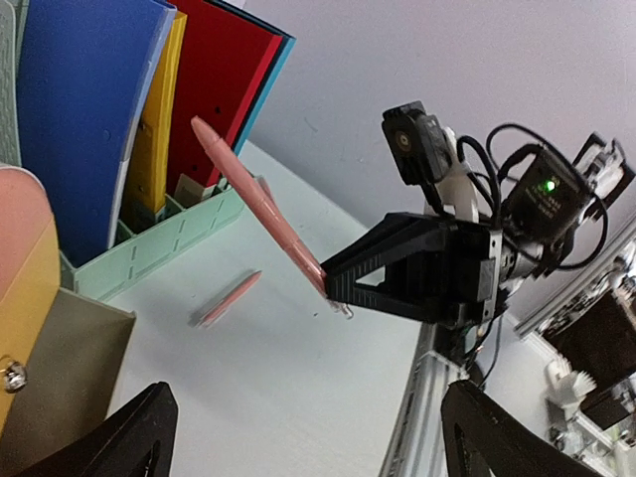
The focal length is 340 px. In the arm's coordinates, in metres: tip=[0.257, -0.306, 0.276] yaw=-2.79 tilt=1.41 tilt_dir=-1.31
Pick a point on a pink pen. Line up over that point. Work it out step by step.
Pink pen: pixel (229, 300)
Where the gripper would land: below the picture
Gap right in the picture ≈ 0.011 m
Gap up in the picture ≈ 0.257 m
Picture right, in the arm's axes = (cos(yaw), sin(yaw)) = (cos(-2.79), sin(-2.79)) = (-0.939, -0.344)
Picture up, in the arm's axes = (-sin(yaw), cos(yaw)) = (0.344, -0.939)
Move = gap right × picture right + gap up × picture up = 0.011 × (-0.939, -0.344) + 0.257 × (0.344, -0.939) = (0.078, -0.245) m
Target = tip + move = (0.257, -0.306) + (0.078, -0.245) = (0.335, -0.551) m
Distance to move = √(0.078² + (-0.245)²) = 0.257 m
Lined up before the move (within 0.02 m)? 0.257 ≥ 0.02, so no
